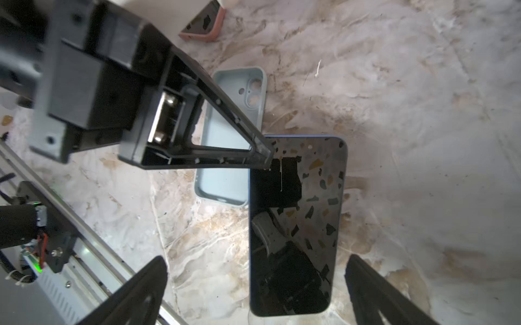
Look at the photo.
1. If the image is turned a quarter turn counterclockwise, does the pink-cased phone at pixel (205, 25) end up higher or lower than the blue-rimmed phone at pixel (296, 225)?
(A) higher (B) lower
B
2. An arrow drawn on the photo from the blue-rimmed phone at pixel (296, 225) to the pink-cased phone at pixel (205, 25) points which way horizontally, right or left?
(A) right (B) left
B
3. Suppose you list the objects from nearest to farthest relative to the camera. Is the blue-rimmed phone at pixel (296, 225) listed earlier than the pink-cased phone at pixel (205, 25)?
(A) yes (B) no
A
